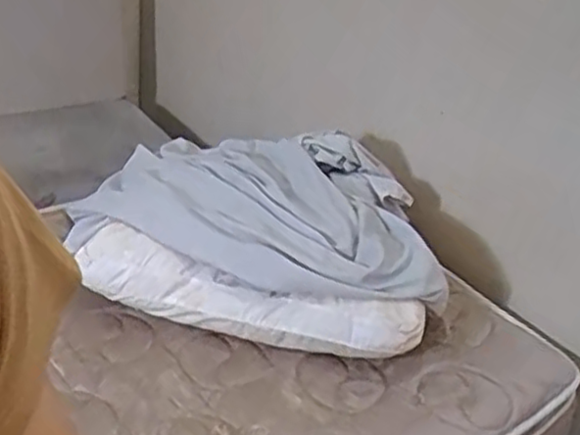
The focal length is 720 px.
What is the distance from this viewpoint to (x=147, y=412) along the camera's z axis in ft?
3.778

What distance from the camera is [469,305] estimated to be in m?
1.518

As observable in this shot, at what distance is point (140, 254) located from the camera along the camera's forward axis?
1326 mm

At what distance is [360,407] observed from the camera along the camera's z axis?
3.893 feet

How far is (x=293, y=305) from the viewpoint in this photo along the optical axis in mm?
1263

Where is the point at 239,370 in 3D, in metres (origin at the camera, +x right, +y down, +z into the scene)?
(-0.088, 0.266, 1.248)

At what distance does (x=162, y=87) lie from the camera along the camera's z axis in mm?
2808

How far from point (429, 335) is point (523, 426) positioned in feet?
0.766

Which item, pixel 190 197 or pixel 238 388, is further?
pixel 190 197

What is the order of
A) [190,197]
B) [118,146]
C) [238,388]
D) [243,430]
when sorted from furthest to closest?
1. [118,146]
2. [190,197]
3. [238,388]
4. [243,430]

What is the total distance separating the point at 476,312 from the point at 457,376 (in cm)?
24.6

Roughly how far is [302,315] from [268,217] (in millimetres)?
216

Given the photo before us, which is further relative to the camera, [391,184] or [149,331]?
[391,184]

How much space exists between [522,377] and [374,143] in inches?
29.96

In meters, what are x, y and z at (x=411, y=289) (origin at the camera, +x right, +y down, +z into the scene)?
(0.220, 0.130, 1.308)

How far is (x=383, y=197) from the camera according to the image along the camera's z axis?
5.089ft

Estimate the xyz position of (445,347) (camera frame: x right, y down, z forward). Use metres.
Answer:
(0.289, 0.242, 1.353)

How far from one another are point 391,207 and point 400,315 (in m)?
0.356

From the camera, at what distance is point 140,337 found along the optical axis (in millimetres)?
1303

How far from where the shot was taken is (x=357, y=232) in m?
1.354

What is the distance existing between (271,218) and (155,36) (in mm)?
1653

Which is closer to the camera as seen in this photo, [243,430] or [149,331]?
[243,430]

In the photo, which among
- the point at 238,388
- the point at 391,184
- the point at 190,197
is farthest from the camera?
the point at 391,184
